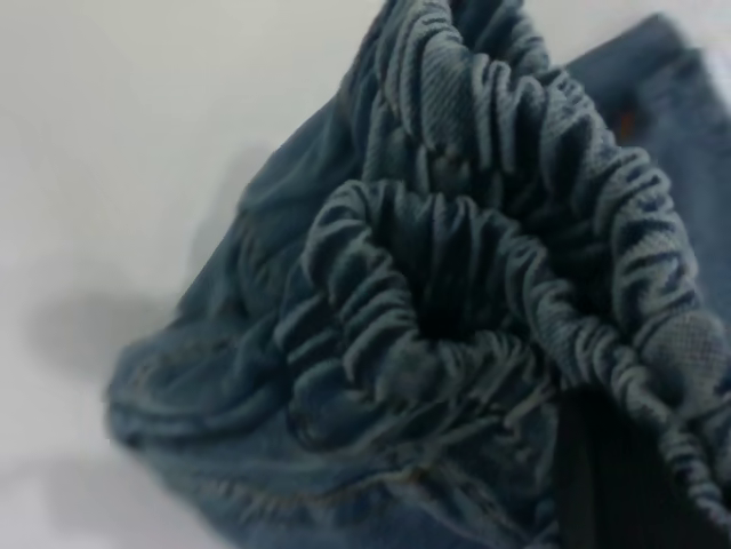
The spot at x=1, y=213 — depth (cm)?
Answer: 25.0 cm
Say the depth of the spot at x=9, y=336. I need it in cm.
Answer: 24.1 cm
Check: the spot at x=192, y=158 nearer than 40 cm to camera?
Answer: yes
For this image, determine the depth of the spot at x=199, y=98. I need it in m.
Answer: 0.280 m
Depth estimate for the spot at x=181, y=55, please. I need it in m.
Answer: 0.282 m
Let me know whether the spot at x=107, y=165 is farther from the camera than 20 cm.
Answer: yes
